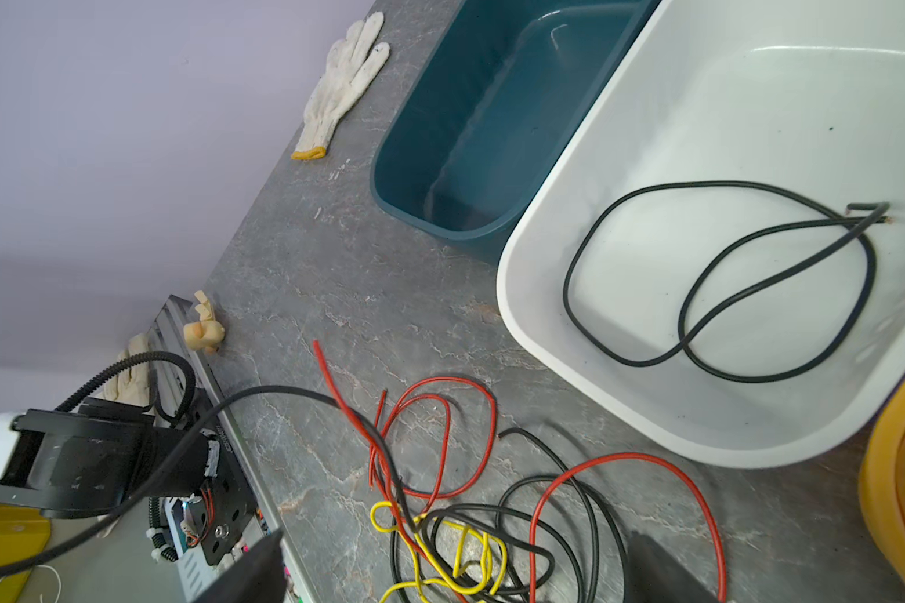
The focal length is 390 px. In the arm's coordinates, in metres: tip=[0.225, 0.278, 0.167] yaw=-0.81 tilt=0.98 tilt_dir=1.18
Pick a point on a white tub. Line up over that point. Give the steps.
White tub: pixel (840, 100)
Where the gripper would land: (596, 528)
Offset right in the image: about 0.161 m
Offset up in the image: about 0.201 m
Image right, in the arm's axes = (cos(yaw), sin(yaw)) = (cos(-0.81), sin(-0.81)) = (0.689, -0.724)
Image up, in the arm's axes = (-sin(yaw), cos(yaw)) = (0.724, 0.689)
Move = offset right * image right + offset up * image up = 0.161 * (0.689, -0.724) + 0.201 * (0.724, 0.689) = (0.256, 0.022) m
Target = tip + move = (0.225, 0.278) + (0.256, 0.022) = (0.481, 0.300) m
Distance to move = sqrt(0.256^2 + 0.022^2) = 0.257 m
Lined up already (within 0.02 m)? 0.257 >= 0.02, so no
